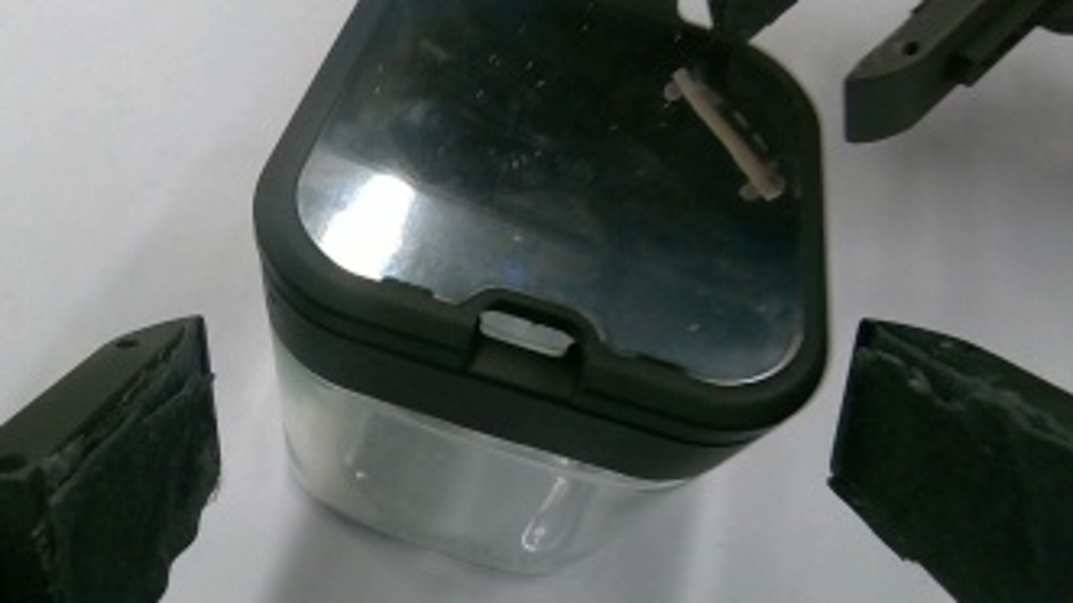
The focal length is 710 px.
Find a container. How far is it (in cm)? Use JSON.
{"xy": [546, 244], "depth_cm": 8.9}
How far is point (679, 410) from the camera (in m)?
0.084
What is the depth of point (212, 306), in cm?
17.5
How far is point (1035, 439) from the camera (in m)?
0.068
